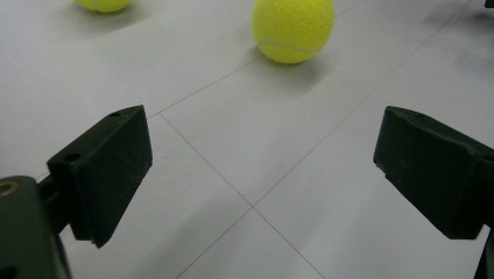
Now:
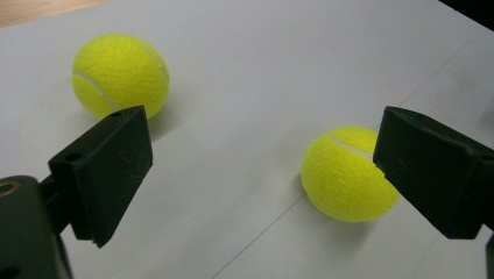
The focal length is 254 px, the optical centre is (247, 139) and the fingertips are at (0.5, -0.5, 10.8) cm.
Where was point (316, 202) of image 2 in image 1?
[265, 50]
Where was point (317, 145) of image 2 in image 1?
[264, 3]
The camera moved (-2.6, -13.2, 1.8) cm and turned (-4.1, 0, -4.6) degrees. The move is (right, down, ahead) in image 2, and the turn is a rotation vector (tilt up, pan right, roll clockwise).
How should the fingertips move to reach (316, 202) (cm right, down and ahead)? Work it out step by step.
In image 1: (265, 50)
Lens distortion: small
With the camera's turn undone = (265, 50) rotated by (4.1, 0, 4.6) degrees = (274, 31)
Disparity in y = 31 - 202 = -171 px
Pixels from centre = 31 - 139 = -108 px
Depth = (focal length · move down - pixels from centre · move ahead) / disparity = (254 · (-13.2) - (-108) · 1.8) / (-171) = (-3352.8 - (-194.4)) / (-171) = -3158.4 / (-171) = 18.5 cm
Right of the camera = (x - centre x) · depth / focal length = (316 - 247) · 18.5 / 254 = 5.0 cm
Down from the camera = (y - centre y) · depth / focal length = (202 - 139) · 18.5 / 254 = 4.6 cm
Offset = (right, down, depth) - fingertips = (5.0, 4.6, 18.5) - (0.5, -0.5, 10.8) = (4.5, 5.1, 7.7) cm
Would the fingertips close on that exact spot? no
